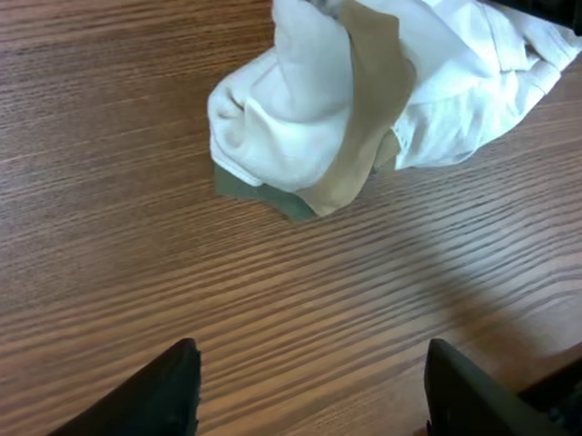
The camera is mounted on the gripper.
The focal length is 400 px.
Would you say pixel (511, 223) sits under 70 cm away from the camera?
Yep
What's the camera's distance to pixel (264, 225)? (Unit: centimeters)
23.7 cm
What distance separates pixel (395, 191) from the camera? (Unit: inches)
10.1 in
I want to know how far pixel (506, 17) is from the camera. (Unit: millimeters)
200 mm
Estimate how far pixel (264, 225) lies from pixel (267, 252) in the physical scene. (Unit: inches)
0.7 in
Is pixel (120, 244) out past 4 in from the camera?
Yep
